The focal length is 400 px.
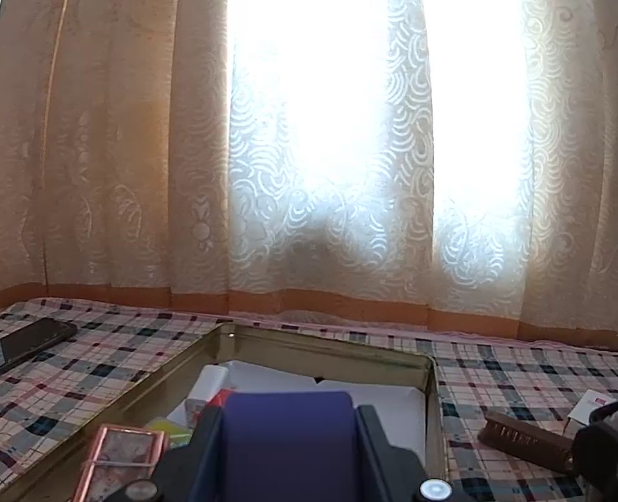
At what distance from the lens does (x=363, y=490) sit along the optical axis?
0.09 meters

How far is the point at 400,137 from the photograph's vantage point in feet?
1.51

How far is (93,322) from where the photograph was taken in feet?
1.50

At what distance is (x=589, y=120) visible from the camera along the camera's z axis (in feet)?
1.42

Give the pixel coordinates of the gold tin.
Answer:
(330, 347)

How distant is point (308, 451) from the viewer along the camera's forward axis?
0.312 feet

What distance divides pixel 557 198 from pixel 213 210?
469 mm

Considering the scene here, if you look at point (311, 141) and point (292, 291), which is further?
point (292, 291)

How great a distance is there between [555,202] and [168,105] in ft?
1.75

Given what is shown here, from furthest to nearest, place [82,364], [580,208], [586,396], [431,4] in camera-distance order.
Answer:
[580,208] → [431,4] → [82,364] → [586,396]

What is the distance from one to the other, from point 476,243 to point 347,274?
178 mm

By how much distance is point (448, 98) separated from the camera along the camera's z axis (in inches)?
17.84

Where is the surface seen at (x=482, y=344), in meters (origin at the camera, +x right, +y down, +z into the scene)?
(0.233, 0.117, 0.477)

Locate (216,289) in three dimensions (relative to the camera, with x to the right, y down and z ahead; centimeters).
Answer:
(-12.5, 5.0, 52.0)

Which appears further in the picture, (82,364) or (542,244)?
(542,244)

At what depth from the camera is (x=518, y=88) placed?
17.39 inches

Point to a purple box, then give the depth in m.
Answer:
(288, 455), 0.094 m

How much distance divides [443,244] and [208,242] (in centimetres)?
30.6

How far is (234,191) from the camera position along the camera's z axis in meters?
0.48
